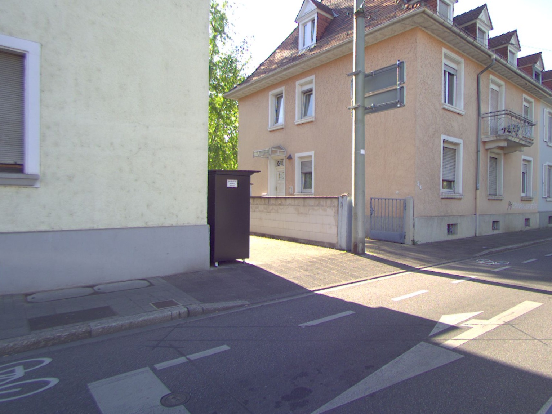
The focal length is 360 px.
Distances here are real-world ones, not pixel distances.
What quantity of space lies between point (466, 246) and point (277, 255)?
6591 millimetres

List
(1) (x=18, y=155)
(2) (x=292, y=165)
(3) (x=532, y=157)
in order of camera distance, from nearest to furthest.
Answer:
(1) (x=18, y=155) → (2) (x=292, y=165) → (3) (x=532, y=157)

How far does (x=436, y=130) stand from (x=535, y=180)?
10.6 meters

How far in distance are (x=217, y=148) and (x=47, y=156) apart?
22.5 m

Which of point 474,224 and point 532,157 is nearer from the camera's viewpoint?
point 474,224

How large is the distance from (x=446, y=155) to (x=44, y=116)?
41.6 feet

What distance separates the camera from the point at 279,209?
40.4 feet

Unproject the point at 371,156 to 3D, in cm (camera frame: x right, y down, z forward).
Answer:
(363, -186, 1334)

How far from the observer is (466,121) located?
13.8 metres

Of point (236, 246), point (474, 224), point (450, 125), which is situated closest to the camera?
point (236, 246)

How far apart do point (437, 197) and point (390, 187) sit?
71.0 inches

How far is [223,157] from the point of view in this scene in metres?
28.4

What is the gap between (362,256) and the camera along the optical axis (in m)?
9.03

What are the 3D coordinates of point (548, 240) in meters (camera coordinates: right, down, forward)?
(10.99, 1.31, 13.81)

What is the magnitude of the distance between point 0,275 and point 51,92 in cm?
271

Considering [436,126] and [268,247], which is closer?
[268,247]

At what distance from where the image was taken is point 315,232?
1084 centimetres

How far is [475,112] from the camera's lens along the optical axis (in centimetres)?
1435

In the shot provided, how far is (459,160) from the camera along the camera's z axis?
13.9 m

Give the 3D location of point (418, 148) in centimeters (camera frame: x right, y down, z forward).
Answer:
(486, -193, 1188)

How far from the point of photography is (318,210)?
423 inches

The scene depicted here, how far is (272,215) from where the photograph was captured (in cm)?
1263

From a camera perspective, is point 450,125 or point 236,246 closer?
point 236,246
